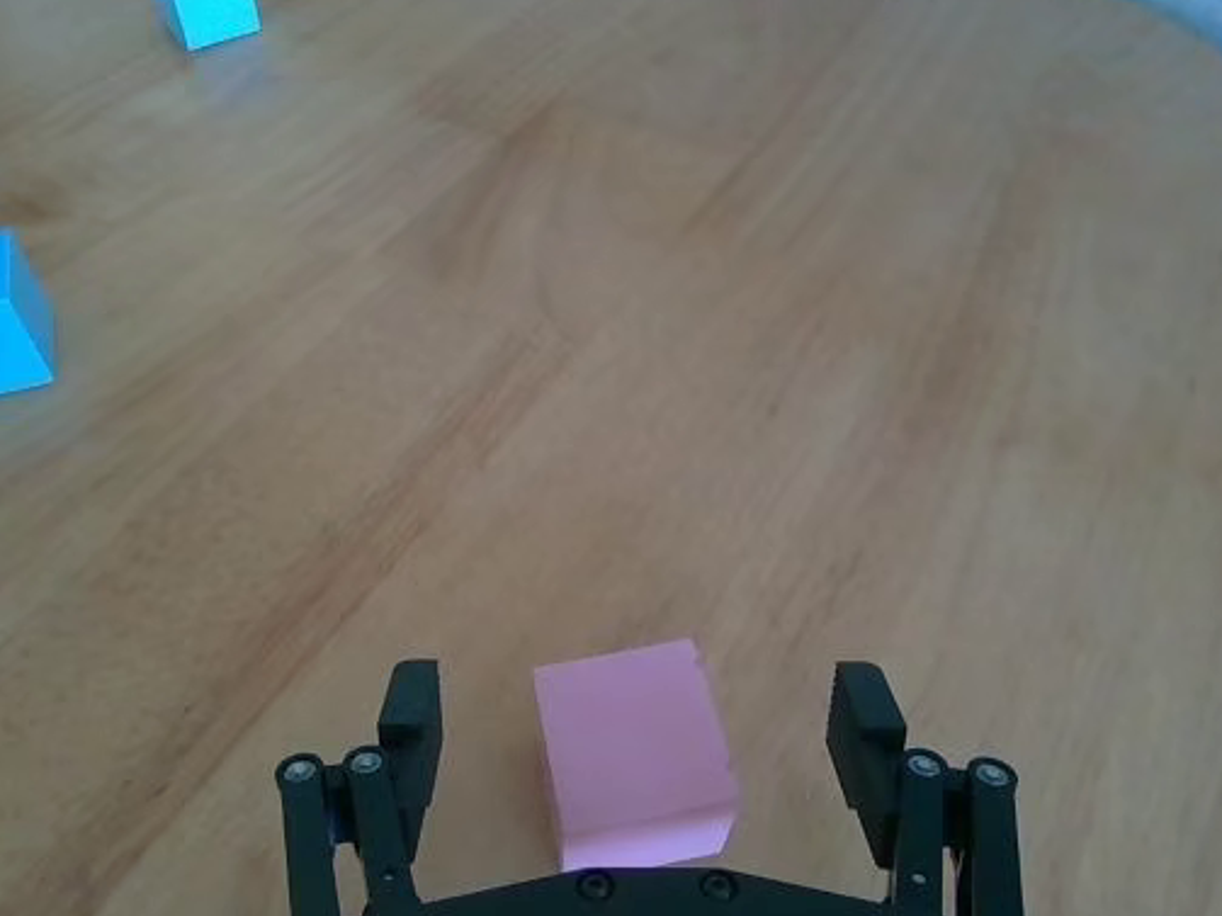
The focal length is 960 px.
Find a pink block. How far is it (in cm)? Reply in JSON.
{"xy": [630, 722], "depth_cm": 16.5}
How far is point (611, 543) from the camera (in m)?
0.225
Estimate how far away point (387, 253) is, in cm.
29.3
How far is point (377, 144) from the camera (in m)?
0.332
